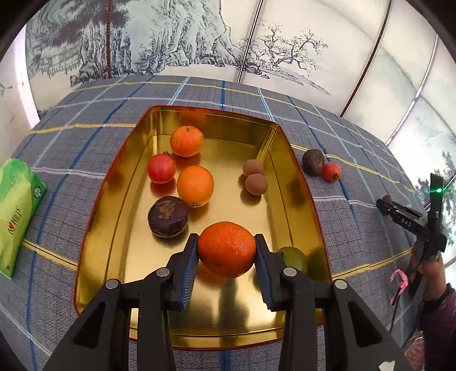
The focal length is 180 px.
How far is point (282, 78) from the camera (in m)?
0.532
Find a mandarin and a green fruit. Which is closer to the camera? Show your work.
Mandarin: at (227, 249), depth: about 9.3 cm
Green fruit: at (293, 258), depth: about 12.6 cm
Compare the depths: 9.3 < 12.6
Closer to the camera: mandarin
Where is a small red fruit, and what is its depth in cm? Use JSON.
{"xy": [331, 172], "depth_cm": 23.3}
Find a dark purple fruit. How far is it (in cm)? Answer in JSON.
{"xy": [168, 216], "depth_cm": 13.6}
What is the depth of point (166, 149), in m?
0.216
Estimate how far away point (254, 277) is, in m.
0.143
